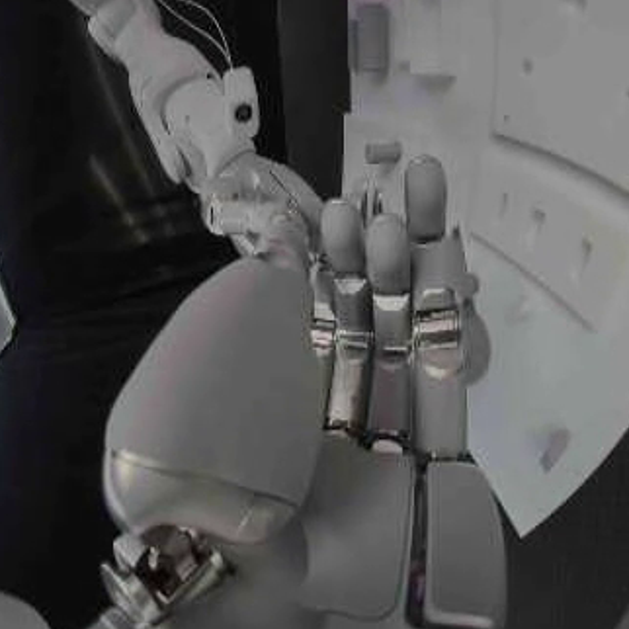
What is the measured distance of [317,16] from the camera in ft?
1.054

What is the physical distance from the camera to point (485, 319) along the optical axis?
0.210 metres

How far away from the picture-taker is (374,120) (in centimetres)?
27.7

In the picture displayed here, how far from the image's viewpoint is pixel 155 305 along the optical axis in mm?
1471

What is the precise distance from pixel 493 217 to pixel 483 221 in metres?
0.011

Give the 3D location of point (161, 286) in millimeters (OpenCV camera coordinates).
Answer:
(-1008, -132, 1544)

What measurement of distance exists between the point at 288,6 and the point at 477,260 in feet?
1.758

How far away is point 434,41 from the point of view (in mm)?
153

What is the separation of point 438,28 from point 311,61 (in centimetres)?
32.5

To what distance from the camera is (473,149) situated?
6.92 inches

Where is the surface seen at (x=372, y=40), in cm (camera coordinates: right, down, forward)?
(6.8, -21.6, 20.5)

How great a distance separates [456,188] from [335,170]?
26.5cm

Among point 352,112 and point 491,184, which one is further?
point 352,112

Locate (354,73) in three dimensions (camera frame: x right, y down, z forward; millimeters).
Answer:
(62, -249, 287)

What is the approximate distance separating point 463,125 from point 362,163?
0.156m

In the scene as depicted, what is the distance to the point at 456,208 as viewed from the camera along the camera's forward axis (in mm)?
210

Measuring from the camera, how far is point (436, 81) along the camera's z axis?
18.4 cm

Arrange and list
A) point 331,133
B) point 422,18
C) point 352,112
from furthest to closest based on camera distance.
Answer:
point 331,133, point 352,112, point 422,18

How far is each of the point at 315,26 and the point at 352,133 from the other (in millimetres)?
200

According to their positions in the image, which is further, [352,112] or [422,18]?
[352,112]

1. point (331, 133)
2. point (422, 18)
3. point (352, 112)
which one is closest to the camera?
point (422, 18)

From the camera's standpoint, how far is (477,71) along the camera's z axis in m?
0.145
